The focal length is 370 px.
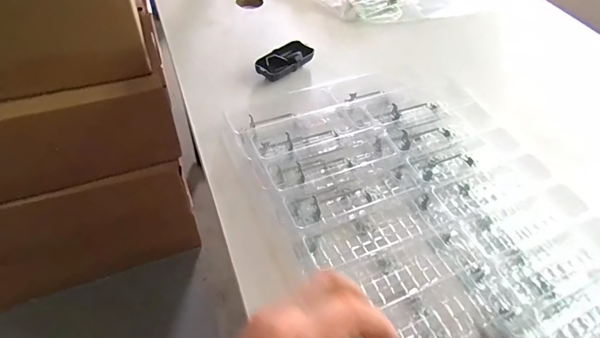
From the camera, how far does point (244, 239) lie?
428 millimetres

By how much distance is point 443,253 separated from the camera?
41.6cm

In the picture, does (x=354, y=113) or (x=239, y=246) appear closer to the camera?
(x=239, y=246)

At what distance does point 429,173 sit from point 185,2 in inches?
24.24

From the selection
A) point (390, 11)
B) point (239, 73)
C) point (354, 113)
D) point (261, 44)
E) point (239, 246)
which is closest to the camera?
point (239, 246)

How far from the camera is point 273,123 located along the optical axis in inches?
22.17

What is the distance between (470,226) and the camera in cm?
44.2

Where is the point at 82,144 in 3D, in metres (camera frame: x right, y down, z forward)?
(-0.475, -0.054, 0.813)

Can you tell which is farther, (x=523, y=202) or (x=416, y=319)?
(x=523, y=202)

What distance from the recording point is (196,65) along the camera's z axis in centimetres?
63.5

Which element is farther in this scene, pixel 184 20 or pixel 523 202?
pixel 184 20

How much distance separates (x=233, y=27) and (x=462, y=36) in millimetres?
481

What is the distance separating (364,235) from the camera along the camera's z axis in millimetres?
422

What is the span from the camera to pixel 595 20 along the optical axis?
1325 millimetres

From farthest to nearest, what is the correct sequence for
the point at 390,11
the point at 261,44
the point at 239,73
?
the point at 390,11, the point at 261,44, the point at 239,73

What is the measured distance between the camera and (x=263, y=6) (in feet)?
2.615

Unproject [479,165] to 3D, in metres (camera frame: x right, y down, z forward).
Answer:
(0.238, -0.005, 0.494)

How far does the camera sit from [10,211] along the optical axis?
0.844 meters

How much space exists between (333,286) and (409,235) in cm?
21.1

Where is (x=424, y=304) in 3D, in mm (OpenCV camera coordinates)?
(127, 138, 381)

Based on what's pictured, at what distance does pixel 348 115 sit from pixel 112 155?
58.0 cm

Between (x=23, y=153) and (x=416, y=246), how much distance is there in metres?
0.805

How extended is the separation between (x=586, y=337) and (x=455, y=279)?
0.128 m
